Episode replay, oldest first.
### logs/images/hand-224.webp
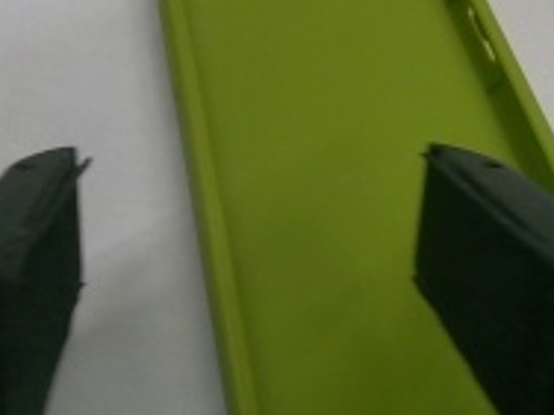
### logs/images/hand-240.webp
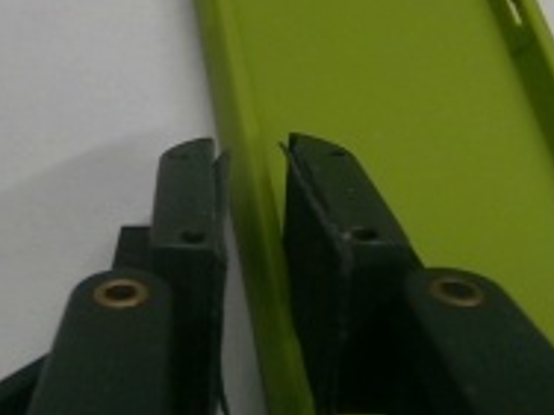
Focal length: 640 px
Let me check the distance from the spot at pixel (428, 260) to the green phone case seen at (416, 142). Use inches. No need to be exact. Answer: 1 inch.
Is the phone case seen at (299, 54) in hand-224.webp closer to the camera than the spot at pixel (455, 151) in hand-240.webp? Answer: No.
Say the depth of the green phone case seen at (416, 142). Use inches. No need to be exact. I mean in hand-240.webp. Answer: 5 inches.
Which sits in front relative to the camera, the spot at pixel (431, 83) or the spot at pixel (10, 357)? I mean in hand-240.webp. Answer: The spot at pixel (10, 357).
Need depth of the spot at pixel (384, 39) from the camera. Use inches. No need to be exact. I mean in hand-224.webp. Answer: 6 inches.
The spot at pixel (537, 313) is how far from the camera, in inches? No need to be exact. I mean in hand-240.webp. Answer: 5 inches.
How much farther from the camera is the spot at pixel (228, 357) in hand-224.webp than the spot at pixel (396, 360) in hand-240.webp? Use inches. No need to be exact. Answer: 2 inches.
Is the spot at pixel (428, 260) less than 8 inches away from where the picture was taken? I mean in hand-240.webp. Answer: Yes.
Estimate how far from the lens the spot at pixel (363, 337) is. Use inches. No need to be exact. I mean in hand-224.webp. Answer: 5 inches.
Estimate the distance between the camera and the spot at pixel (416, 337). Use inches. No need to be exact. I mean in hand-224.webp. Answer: 5 inches.
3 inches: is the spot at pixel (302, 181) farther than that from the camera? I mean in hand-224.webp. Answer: Yes.
